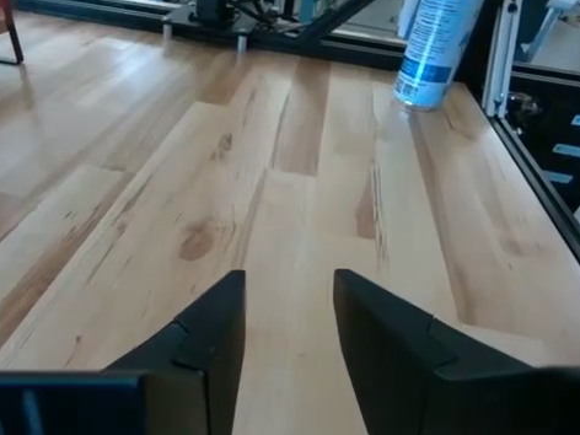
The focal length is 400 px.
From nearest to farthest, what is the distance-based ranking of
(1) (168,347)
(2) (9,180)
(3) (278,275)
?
1. (1) (168,347)
2. (3) (278,275)
3. (2) (9,180)

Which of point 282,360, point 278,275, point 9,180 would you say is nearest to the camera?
point 282,360

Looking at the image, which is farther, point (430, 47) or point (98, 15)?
point (98, 15)

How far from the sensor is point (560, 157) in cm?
59.4

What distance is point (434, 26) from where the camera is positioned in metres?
0.416

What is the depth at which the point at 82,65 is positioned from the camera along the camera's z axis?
17.09 inches

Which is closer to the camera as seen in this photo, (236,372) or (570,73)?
(236,372)

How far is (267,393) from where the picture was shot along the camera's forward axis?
0.176m

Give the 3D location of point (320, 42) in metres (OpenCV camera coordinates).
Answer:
(0.040, -0.242, 0.556)

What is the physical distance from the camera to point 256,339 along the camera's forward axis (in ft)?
0.648

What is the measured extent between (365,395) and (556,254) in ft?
0.871

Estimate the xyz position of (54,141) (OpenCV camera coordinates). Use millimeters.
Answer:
(-191, -61, 307)

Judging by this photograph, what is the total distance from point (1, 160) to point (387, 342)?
31.6cm

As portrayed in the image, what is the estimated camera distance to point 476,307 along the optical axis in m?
0.240

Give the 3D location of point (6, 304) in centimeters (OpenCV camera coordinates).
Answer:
(-14.3, 4.4, 18.8)

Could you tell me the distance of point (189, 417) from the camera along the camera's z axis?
4.9 cm

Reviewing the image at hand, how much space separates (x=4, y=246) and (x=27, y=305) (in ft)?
0.165

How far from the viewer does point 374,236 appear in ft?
0.904

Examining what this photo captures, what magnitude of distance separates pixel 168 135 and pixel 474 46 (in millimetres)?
413

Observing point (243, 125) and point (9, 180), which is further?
point (243, 125)

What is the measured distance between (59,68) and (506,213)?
0.466 m

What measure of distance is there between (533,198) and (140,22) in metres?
0.544

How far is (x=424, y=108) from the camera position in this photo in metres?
0.460
